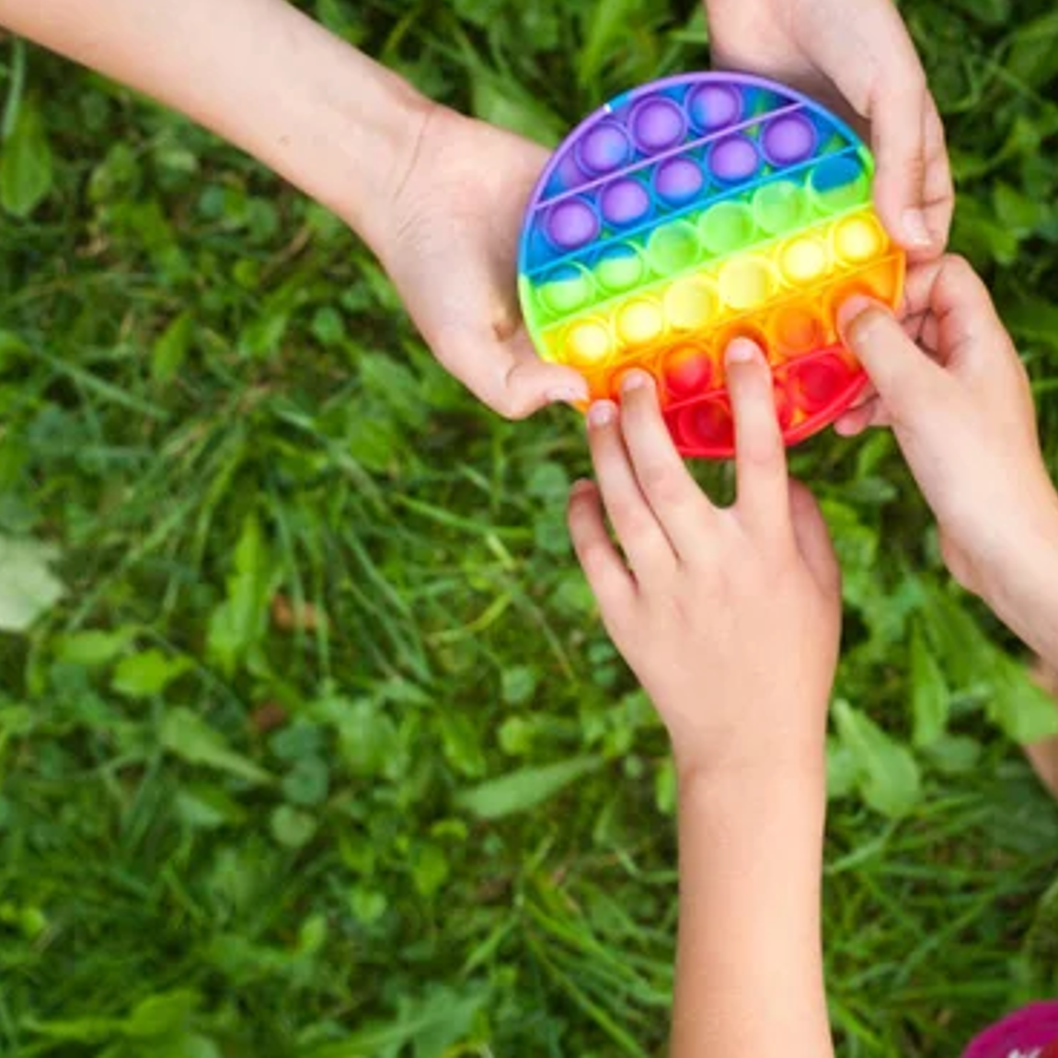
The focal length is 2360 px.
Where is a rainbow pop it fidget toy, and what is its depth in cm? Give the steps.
Location: (708, 251)
Opposite edges: (524, 225), (901, 277)
Span in pixels = √((901 - 524)² + (277 - 225)²) = 381 px
Actual span ≈ 12.3 cm
Distance from the camera = focal length · actual span / span in pixels = 2360 · 12.3 / 381 = 76.2 cm
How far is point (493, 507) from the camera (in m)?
0.983
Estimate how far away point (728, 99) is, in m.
0.772
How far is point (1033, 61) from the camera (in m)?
0.942
